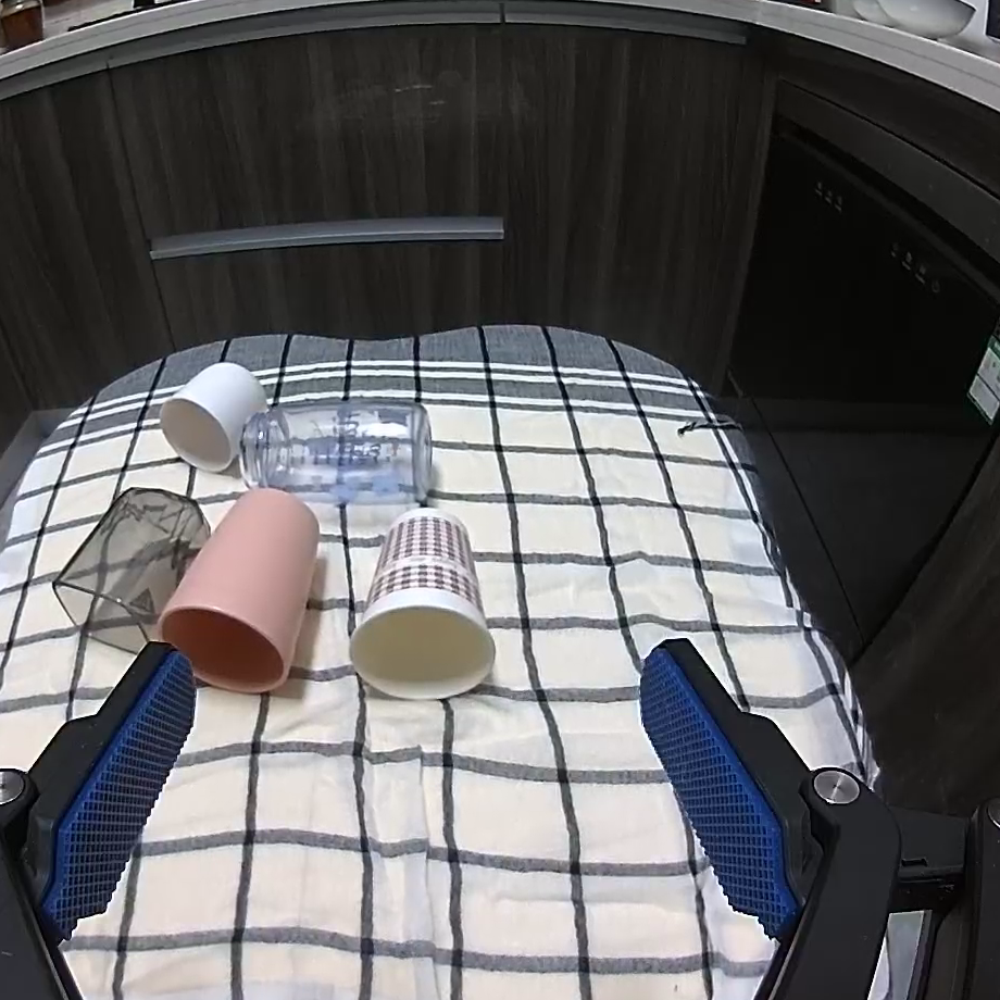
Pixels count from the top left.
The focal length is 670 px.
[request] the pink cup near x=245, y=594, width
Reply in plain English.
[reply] Somewhere near 68 mm.
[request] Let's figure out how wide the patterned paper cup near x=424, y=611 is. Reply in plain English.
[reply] 64 mm, roughly.
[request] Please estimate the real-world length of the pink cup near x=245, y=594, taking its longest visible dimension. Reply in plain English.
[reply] Estimated 123 mm.
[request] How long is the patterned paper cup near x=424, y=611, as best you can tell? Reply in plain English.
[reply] It's 101 mm long.
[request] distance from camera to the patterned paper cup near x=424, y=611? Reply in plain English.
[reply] It's roughly 316 mm from the lens.
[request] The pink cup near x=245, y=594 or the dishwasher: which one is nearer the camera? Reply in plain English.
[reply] Closer: the pink cup
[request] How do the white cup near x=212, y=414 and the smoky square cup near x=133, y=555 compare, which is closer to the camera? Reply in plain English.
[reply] The smoky square cup is closest.
